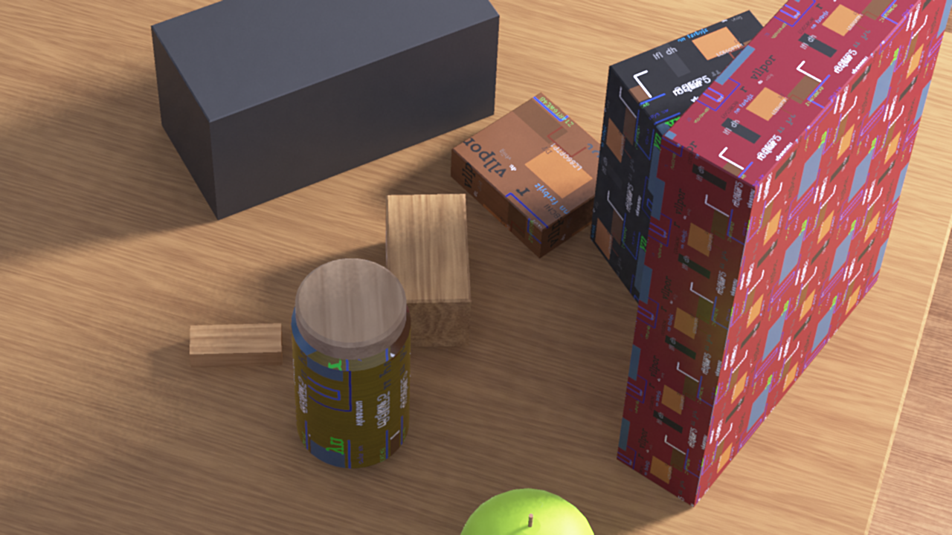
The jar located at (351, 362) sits 1.31 meters from the camera.
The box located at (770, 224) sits 1.21 meters from the camera.
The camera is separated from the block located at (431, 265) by 1.42 meters.
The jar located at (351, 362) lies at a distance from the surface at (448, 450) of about 0.12 meters.
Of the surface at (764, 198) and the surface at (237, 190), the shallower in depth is the surface at (764, 198).
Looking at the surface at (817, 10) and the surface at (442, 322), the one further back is the surface at (442, 322).
